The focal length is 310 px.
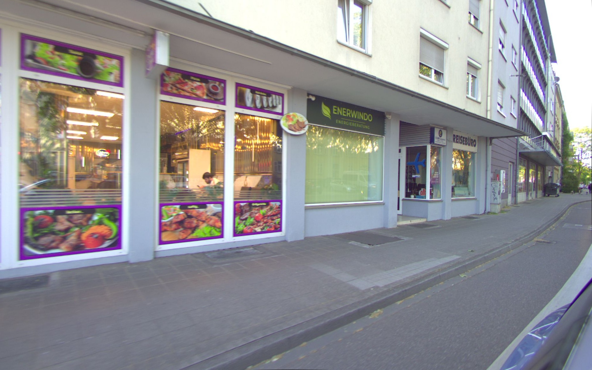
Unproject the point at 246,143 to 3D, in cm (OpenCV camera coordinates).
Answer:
(-120, -96, 798)

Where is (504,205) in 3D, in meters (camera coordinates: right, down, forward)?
(10.76, 1.19, 15.50)

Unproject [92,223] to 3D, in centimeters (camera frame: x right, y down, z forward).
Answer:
(-287, 58, 441)

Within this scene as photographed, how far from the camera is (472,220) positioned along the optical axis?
1023 cm

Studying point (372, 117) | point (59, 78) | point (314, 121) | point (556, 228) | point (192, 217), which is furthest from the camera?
point (556, 228)

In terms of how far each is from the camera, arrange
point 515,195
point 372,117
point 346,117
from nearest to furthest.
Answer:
point 346,117, point 372,117, point 515,195

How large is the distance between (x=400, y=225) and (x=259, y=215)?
4.65m

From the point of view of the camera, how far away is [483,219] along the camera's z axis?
10832 millimetres

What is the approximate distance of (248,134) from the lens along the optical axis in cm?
783

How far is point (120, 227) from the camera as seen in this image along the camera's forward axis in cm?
466

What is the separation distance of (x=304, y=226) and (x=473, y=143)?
362 inches

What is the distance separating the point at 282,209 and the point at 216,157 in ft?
12.8

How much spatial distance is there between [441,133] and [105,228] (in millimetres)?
10017

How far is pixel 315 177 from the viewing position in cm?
781

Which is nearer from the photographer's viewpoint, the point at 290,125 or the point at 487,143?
the point at 290,125

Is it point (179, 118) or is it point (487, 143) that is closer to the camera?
point (179, 118)

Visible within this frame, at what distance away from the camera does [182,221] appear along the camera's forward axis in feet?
17.0

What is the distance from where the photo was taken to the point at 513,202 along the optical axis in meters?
17.8

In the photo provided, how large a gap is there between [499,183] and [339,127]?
9.51 metres

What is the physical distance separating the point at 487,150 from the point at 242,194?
11.4 metres

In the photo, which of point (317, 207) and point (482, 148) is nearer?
point (317, 207)

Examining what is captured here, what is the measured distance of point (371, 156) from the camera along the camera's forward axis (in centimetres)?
919

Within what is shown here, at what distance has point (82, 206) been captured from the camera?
4322mm
